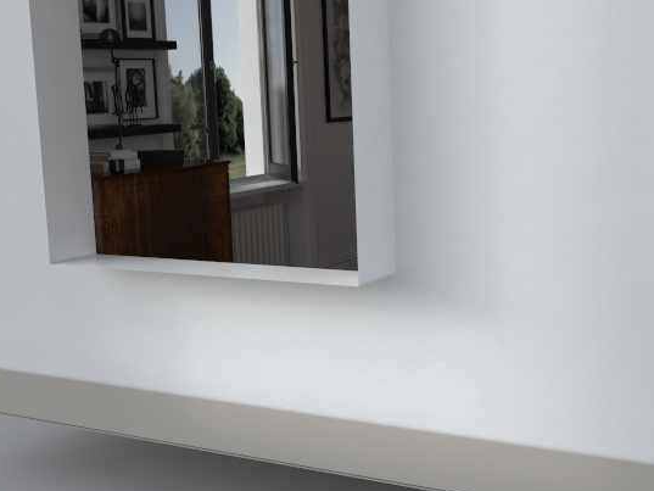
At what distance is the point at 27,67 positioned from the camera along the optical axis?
5284 mm

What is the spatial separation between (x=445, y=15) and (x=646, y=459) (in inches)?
71.5

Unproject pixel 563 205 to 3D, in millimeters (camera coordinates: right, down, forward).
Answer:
(868, -148, 3946)

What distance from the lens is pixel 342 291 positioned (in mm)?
4511

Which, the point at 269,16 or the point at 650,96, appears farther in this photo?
the point at 269,16

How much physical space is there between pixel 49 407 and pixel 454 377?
2330 millimetres

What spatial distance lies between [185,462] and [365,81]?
282 centimetres

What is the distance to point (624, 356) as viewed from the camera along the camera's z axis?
3.91 meters

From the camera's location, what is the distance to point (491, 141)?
4.06 meters

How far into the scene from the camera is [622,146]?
12.5 feet

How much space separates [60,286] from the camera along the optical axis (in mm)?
5388

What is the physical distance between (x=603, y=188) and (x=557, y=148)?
225 millimetres

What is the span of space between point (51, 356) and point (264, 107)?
3642mm

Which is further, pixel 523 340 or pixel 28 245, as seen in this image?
pixel 28 245

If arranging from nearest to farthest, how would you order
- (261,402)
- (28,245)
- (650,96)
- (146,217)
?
(650,96)
(261,402)
(28,245)
(146,217)

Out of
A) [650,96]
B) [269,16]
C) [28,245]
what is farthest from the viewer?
[269,16]

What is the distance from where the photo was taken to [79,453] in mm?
6241

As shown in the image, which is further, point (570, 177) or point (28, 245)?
point (28, 245)

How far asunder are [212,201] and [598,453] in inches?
128

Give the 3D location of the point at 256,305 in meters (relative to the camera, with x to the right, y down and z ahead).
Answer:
(-0.31, 0.26, 4.76)

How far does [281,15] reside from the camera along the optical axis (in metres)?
7.83

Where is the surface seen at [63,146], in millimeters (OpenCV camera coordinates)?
(-1211, -454, 5016)

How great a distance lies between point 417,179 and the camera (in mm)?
4250
